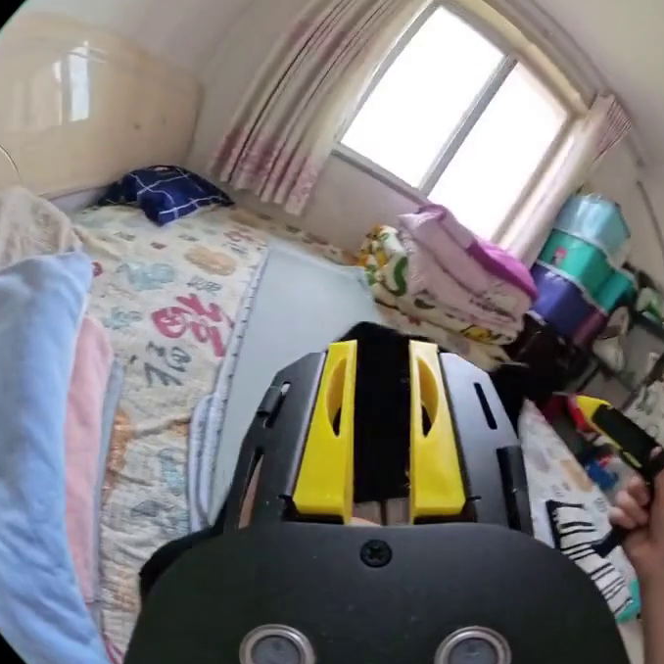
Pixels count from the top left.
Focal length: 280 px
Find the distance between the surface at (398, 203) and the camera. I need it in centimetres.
161.6 centimetres
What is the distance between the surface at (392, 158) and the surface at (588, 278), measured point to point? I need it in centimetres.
159.7 centimetres
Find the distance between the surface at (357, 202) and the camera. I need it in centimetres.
161.9 centimetres
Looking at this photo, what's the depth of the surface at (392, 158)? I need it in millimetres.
1665 millimetres
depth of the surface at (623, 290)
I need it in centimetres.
119.8 centimetres
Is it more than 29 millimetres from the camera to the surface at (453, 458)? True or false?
True
